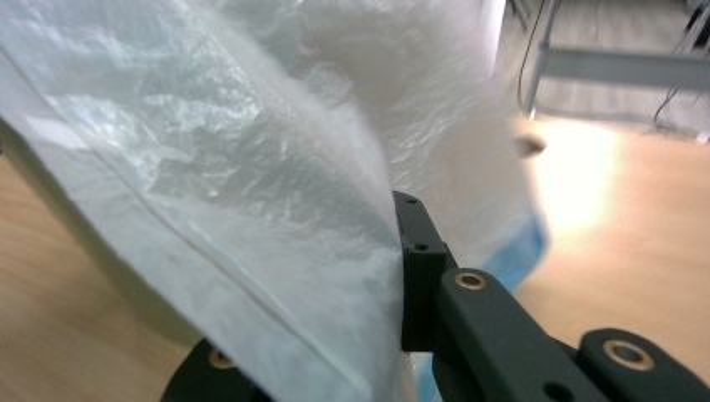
> Measure the surface at 637,178 to the surface at 541,300, straight line.
A: 109 millimetres
B: 32 millimetres
C: 59 millimetres
D: 200 millimetres
D: 200 millimetres
> Measure the surface at 513,41 to the surface at 461,314, straight line.
A: 3604 millimetres
B: 2367 millimetres
A: 3604 millimetres
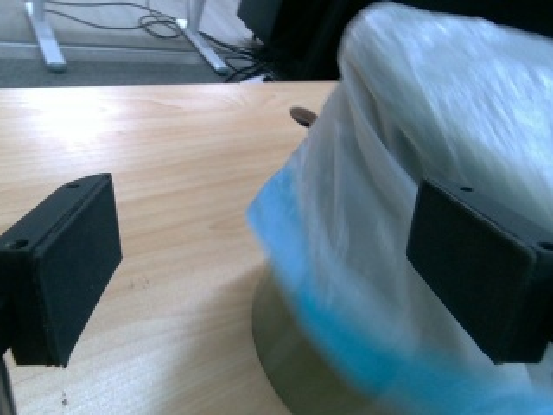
> Measure the surface at 170,298 to the surface at 258,44, straight line.
A: 4491 millimetres
B: 2174 millimetres
C: 1053 millimetres
D: 510 millimetres
B: 2174 millimetres
> Measure the surface at 40,78 to the surface at 279,346, straight line.
A: 6353 millimetres
B: 1468 millimetres
C: 705 millimetres
D: 3054 millimetres
B: 1468 millimetres
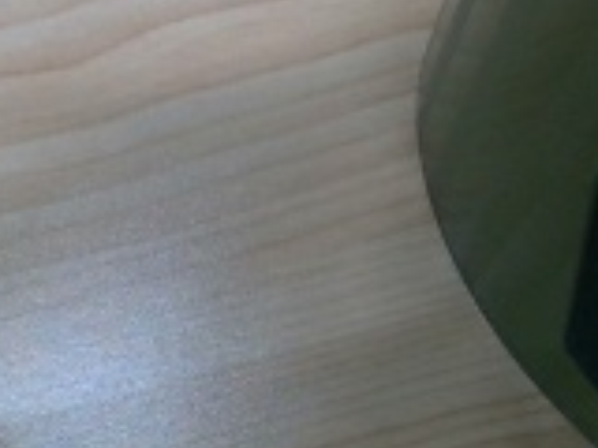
> Measure the surface at 469,143 to the surface at 13,128, straight line.
A: 45 millimetres
B: 84 millimetres
B: 84 millimetres
> Measure the surface at 117,5 to the surface at 102,386, straight line.
A: 85 millimetres
B: 57 millimetres
A: 85 millimetres
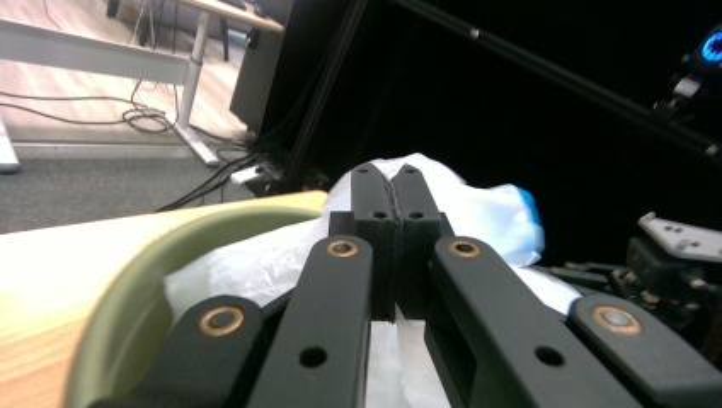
> Measure the surface at 2,223 to the surface at 125,164, straight line.
A: 116 millimetres
B: 527 millimetres
C: 247 millimetres
D: 54 millimetres
B: 527 millimetres
> Measure the surface at 378,138 to the surface at 324,291, straight line.
A: 1525 millimetres
B: 3166 millimetres
A: 1525 millimetres
